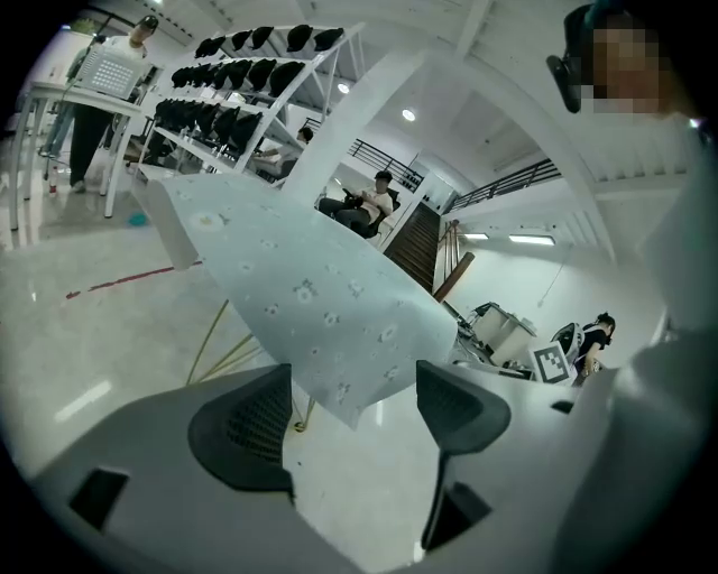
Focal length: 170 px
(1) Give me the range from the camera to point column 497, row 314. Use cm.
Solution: ~246.5 centimetres
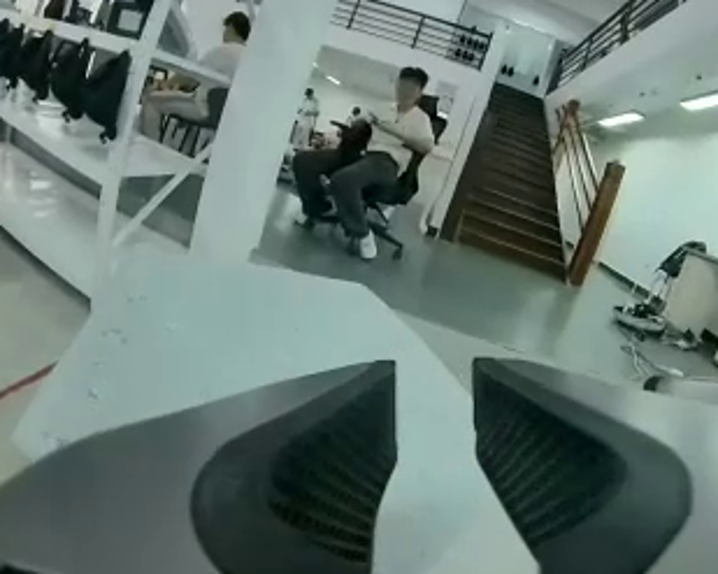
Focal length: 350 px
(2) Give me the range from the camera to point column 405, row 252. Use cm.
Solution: ~248.0 centimetres
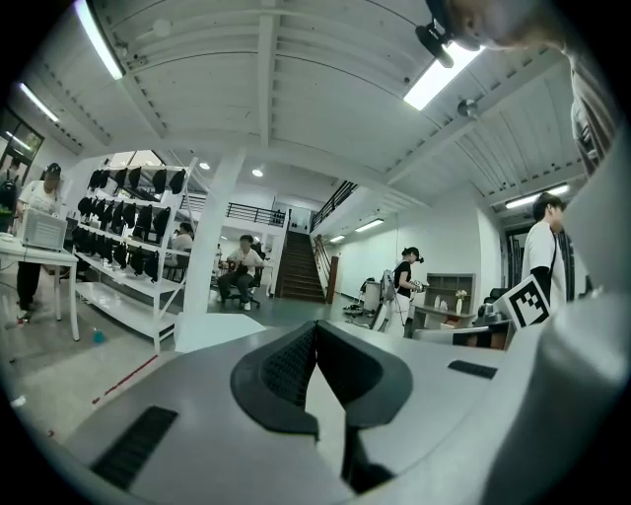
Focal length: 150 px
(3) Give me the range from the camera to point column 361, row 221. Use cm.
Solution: ~451.9 centimetres
